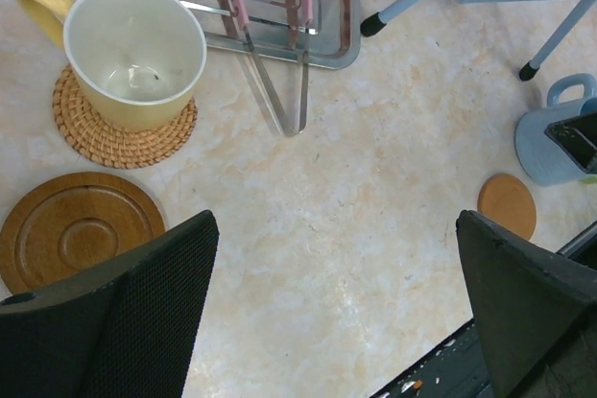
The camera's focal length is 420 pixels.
To slide the yellow cup at (134, 53) until it touches the blue cup at (538, 146), which way, left or right, must the yellow cup at (134, 53) be pushed as seen in the image?
=> right
If the camera turned toward the woven coaster at (132, 150) and badly overshot, from which edge of the view would the woven coaster at (132, 150) leave, right or left?
=> right
